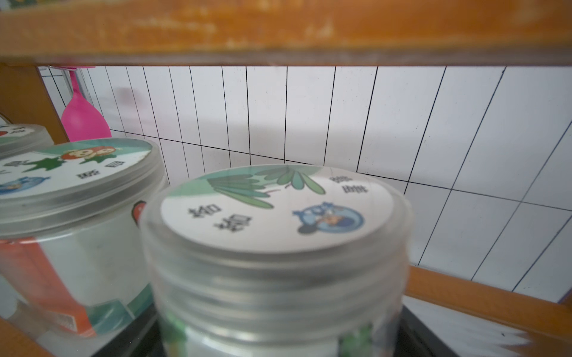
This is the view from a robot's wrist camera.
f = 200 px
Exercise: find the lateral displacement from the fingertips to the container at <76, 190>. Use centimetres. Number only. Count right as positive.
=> -9.1
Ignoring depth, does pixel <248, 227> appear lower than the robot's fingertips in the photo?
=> no
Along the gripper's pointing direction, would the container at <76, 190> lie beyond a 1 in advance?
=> no
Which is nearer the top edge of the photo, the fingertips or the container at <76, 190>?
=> the container at <76, 190>
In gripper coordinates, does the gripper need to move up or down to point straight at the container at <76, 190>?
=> up
